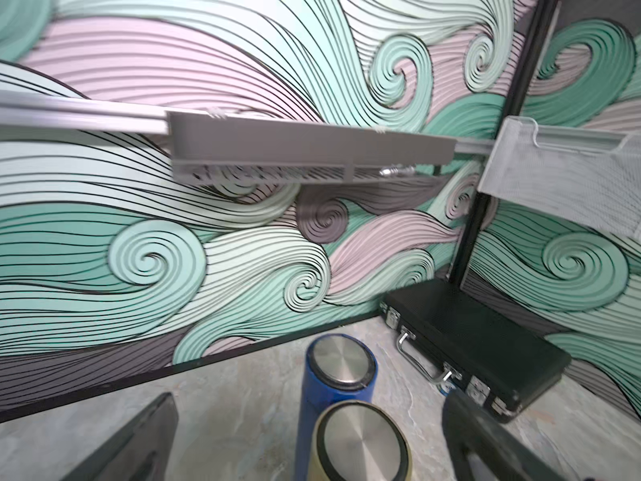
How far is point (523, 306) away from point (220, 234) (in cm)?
72.9

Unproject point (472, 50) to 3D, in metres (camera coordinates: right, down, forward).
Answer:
(0.300, -0.353, 0.555)

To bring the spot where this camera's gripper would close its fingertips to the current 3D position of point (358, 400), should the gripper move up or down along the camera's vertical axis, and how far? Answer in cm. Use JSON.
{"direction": "down", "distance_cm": 6.7}

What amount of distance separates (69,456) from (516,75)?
3.359ft

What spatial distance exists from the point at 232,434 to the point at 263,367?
0.12 meters

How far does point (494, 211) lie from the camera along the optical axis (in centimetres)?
72.0

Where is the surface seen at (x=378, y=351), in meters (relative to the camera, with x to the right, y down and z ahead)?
(0.119, 0.217, 0.564)

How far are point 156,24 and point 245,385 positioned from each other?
502 millimetres

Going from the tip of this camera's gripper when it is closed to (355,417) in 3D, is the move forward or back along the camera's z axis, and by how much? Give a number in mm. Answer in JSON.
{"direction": "forward", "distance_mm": 94}

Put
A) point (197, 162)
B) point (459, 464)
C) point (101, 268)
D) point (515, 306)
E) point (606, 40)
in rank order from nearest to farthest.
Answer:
point (459, 464), point (197, 162), point (101, 268), point (606, 40), point (515, 306)

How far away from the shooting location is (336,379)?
0.22 metres

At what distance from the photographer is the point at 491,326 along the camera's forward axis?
0.57m

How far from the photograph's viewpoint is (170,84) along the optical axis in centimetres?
34.7

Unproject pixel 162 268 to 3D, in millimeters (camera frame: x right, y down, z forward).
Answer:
(-266, 45, 438)

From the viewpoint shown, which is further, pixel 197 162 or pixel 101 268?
pixel 101 268

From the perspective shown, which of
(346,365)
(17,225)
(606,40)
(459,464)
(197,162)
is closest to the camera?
(459,464)

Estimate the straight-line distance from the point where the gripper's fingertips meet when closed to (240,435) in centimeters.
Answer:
37.9

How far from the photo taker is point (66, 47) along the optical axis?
0.29 metres

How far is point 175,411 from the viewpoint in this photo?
91mm

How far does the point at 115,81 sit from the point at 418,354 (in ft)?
2.14

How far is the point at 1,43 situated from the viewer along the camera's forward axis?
26.5 cm

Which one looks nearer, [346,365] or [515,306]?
[346,365]

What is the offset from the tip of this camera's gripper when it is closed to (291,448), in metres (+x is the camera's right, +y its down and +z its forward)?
(-0.038, 0.225, 0.282)

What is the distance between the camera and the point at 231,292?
51.3 centimetres

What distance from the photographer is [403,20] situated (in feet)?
1.53

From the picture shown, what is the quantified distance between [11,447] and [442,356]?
0.67 metres

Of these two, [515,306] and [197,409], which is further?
[515,306]
